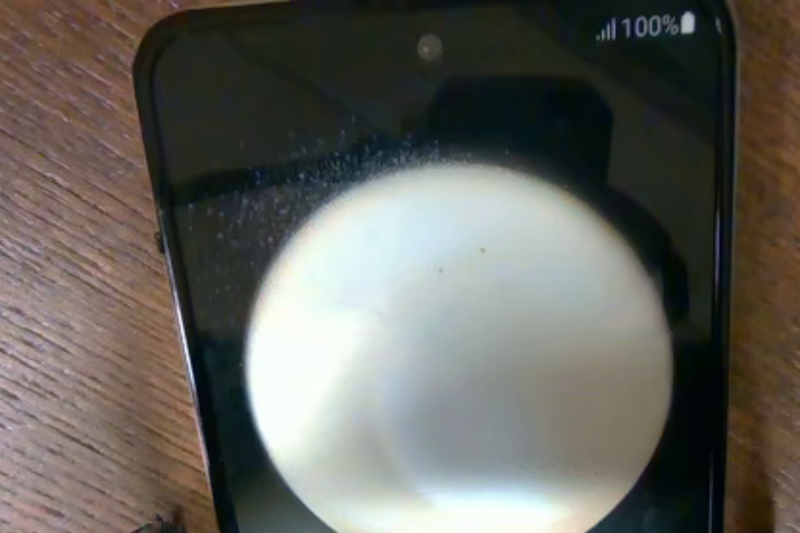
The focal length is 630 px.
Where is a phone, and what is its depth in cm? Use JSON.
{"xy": [443, 164], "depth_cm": 7.3}
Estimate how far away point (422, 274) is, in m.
0.07
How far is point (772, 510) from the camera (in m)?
0.10
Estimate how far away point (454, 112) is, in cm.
7.3
